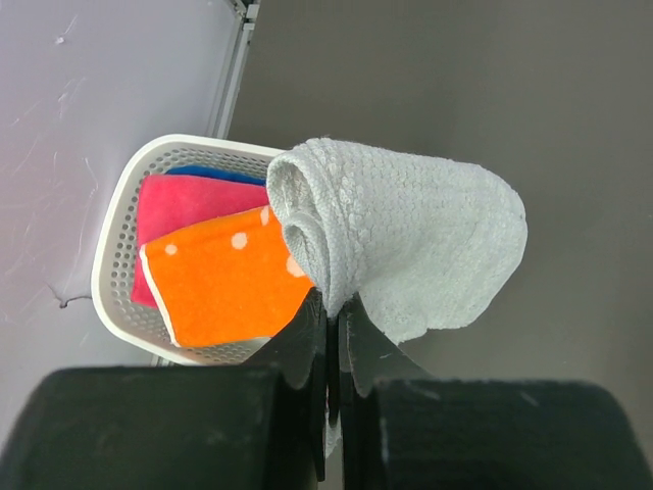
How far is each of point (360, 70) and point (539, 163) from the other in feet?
0.788

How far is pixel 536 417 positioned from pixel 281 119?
52.7cm

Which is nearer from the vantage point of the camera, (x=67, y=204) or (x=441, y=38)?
(x=67, y=204)

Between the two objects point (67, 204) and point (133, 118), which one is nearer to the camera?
point (67, 204)

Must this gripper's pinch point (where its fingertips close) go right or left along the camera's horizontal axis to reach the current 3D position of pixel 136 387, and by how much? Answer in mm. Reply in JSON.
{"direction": "left", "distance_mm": 17}

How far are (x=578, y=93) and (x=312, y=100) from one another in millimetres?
305

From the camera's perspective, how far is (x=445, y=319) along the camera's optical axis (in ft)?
0.614

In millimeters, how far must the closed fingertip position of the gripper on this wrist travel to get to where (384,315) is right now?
29

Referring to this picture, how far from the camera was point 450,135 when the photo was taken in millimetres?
460

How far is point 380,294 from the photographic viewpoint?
0.161 m

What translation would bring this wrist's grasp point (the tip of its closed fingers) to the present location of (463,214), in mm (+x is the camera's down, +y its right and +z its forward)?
(-32, 54, 18)

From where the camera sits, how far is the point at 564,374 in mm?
399

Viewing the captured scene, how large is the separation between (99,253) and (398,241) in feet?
1.422

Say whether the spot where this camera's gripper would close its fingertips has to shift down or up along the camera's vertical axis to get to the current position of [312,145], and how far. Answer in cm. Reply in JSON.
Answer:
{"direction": "up", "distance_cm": 5.2}

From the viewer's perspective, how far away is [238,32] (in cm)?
59.9

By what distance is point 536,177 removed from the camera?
0.430 metres

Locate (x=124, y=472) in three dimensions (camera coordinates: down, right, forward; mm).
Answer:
(17, -15, 29)

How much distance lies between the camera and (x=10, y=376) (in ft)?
1.310

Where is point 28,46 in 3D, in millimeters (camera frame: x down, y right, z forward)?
(-178, -272, 353)

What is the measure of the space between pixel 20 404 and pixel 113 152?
28.9 centimetres

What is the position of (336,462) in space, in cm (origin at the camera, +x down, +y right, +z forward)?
(24.4, 0.5, 44.5)

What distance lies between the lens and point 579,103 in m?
0.428

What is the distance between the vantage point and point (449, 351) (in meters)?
0.430

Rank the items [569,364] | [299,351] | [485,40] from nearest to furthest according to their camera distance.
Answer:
[299,351]
[569,364]
[485,40]

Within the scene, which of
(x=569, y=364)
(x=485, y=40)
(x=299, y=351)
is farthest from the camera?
(x=485, y=40)

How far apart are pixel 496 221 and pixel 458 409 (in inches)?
6.25
